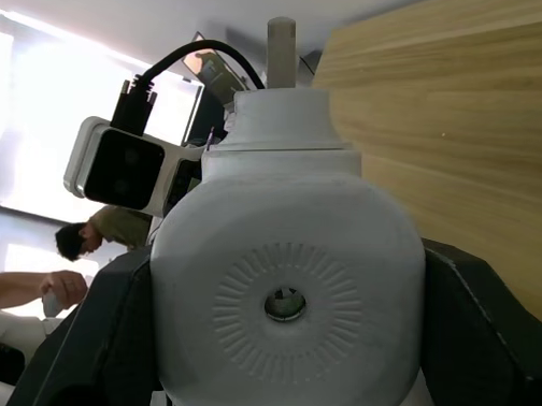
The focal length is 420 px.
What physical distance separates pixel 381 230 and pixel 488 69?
14.97 inches

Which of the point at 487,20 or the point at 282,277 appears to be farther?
the point at 487,20

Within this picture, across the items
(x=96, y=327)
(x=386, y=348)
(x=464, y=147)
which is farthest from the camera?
(x=464, y=147)

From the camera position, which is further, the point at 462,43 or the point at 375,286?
the point at 462,43

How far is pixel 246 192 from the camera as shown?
81 mm

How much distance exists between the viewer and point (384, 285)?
0.082 metres

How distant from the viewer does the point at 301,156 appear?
86mm

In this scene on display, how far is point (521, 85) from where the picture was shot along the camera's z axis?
35.6 centimetres

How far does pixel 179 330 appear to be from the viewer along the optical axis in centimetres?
8.3

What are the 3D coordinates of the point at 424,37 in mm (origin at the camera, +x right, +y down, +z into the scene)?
(177, -192, 497)

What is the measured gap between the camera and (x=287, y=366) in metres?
0.086

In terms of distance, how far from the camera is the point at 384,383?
0.281 ft

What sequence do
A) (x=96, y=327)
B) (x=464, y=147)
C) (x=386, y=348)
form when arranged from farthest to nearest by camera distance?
1. (x=464, y=147)
2. (x=386, y=348)
3. (x=96, y=327)

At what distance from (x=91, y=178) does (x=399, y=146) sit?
36.1 centimetres

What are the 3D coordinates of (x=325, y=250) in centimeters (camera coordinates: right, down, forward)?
(1.0, 0.9, 8.2)

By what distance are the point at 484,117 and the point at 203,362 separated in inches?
14.78

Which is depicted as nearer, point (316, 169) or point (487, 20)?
point (316, 169)

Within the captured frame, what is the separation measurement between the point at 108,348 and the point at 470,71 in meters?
0.440

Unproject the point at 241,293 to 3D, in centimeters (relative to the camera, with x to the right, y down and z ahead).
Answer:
(-0.6, 1.8, 8.2)

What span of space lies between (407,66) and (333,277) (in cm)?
49.1

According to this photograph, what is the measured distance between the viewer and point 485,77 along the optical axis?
15.49 inches

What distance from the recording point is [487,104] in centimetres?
38.3

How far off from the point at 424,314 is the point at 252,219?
1.61 inches
